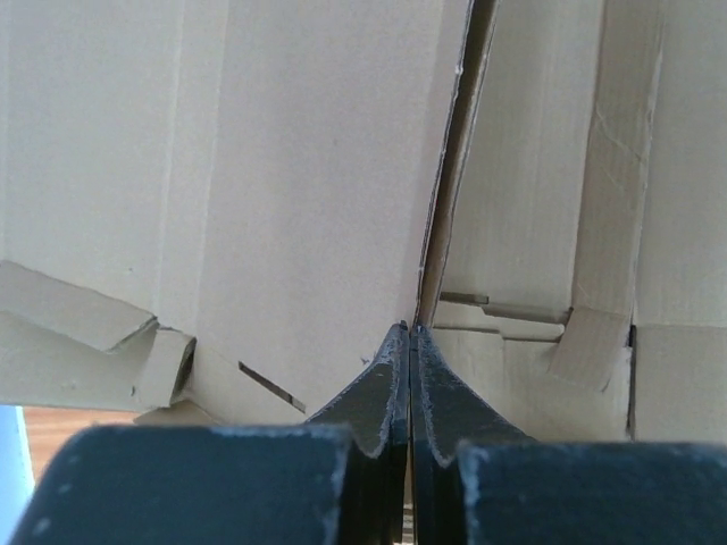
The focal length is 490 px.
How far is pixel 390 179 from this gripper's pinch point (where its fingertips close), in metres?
0.10

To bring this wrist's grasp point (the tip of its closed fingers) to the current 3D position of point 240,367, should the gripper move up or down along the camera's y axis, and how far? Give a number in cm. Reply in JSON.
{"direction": "down", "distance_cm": 3.5}

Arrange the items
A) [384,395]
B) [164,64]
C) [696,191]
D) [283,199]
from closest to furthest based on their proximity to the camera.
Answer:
[384,395]
[696,191]
[283,199]
[164,64]

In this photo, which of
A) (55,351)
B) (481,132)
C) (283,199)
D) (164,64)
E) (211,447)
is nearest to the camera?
(211,447)

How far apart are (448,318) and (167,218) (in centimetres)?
18.1

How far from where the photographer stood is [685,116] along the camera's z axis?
19.1 cm

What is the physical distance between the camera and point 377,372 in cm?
10.3

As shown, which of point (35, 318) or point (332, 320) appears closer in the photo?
point (332, 320)

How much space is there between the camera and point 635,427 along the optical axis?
0.691 feet

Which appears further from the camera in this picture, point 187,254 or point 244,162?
point 187,254

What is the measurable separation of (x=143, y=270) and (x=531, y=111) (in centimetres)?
24.3

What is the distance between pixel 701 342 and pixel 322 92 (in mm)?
212

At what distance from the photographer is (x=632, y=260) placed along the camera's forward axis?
8.46 inches

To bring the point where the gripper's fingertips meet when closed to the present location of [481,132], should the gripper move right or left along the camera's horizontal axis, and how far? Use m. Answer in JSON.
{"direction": "right", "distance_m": 0.042}

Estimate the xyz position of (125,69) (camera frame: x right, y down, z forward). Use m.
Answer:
(-0.141, -0.121, 0.309)

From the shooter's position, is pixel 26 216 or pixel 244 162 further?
pixel 26 216

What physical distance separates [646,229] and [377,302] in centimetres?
12.7

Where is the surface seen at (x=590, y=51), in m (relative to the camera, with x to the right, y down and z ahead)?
(0.104, -0.102, 0.216)

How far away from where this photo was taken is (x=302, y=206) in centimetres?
25.2

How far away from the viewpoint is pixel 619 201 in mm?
214

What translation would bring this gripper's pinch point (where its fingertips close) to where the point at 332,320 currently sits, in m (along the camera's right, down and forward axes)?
(-0.029, 0.005, 0.097)

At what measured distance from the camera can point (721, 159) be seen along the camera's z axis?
188mm

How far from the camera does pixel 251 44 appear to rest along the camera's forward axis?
26.7 centimetres

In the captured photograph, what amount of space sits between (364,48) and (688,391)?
0.703ft

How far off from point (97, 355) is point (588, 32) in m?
0.33

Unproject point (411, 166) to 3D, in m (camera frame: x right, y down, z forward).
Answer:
(0.022, -0.047, 0.217)

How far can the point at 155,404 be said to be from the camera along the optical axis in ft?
0.98
